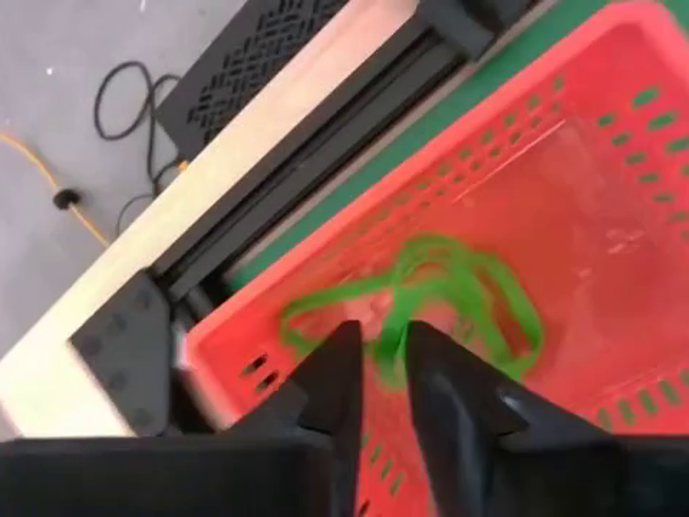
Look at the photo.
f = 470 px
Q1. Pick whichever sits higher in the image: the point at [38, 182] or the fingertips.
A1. the point at [38, 182]

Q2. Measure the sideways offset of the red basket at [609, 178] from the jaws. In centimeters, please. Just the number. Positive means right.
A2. 7.5

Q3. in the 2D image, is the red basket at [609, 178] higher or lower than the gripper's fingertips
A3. higher

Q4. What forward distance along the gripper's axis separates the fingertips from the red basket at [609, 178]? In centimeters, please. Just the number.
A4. 5.0

